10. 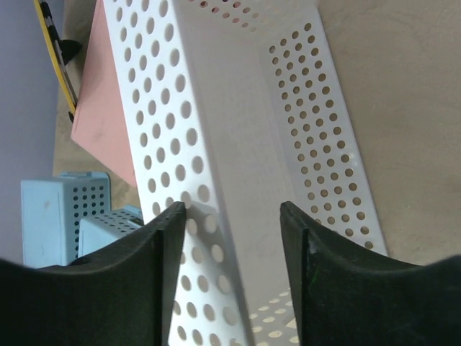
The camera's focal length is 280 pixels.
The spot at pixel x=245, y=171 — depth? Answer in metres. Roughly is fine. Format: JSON {"result_m": 0.26}
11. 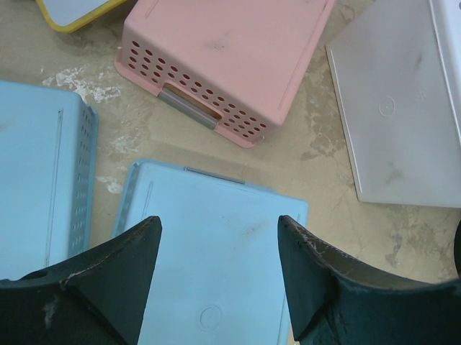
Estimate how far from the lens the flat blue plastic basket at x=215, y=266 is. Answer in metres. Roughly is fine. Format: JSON {"result_m": 0.27}
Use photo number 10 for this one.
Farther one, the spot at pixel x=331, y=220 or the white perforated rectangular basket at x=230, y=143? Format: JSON {"result": "spot at pixel x=331, y=220"}
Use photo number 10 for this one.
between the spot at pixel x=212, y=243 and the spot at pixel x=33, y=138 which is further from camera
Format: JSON {"result": "spot at pixel x=33, y=138"}
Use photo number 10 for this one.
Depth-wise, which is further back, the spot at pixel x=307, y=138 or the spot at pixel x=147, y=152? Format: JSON {"result": "spot at pixel x=307, y=138"}
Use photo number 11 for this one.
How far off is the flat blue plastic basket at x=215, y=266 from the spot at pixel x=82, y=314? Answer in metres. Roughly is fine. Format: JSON {"result_m": 0.21}
